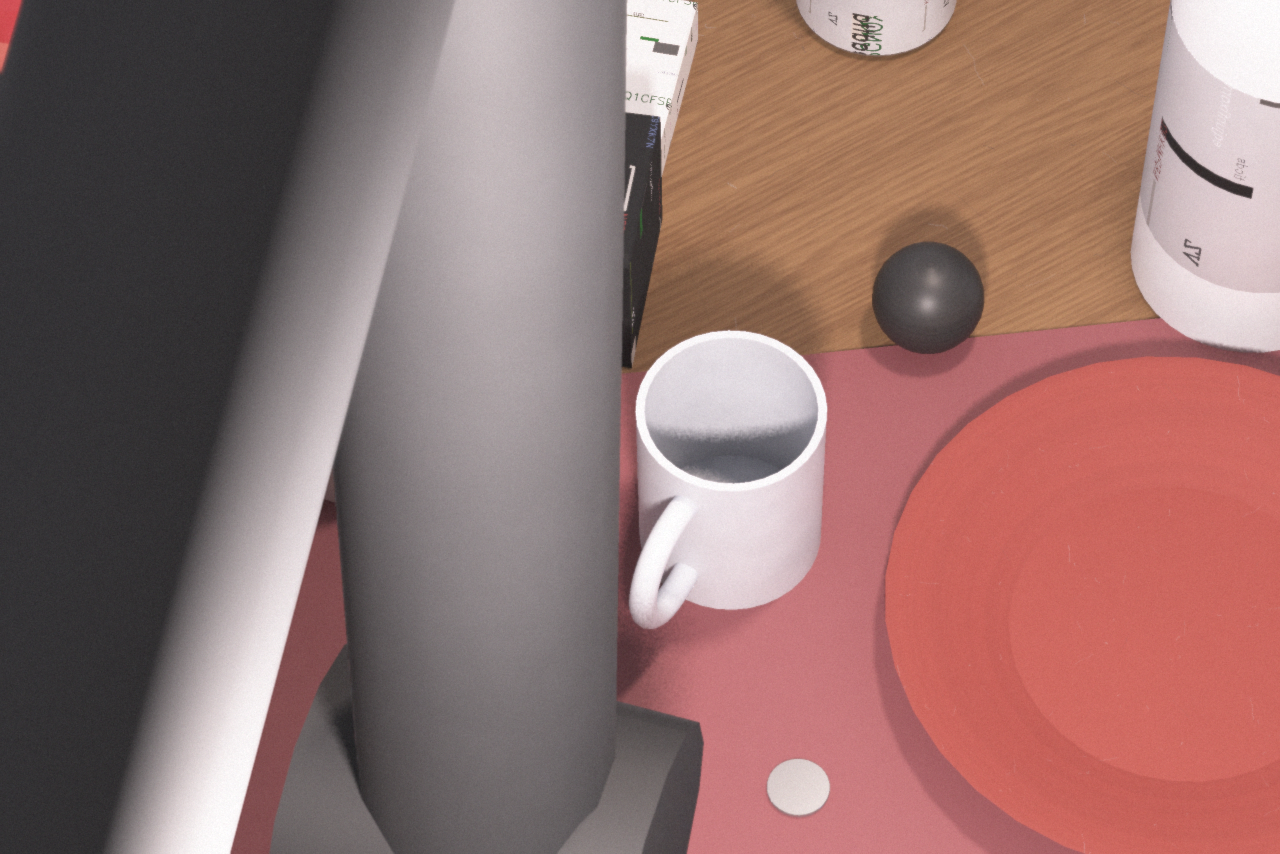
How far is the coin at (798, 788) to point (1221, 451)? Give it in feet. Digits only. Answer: 0.7
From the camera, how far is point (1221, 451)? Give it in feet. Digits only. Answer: 4.6
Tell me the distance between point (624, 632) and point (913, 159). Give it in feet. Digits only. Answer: 0.8
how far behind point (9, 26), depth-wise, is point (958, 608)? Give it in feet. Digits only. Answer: 0.7
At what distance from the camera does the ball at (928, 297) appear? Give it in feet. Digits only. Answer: 4.6
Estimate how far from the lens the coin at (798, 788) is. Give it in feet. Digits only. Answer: 4.4
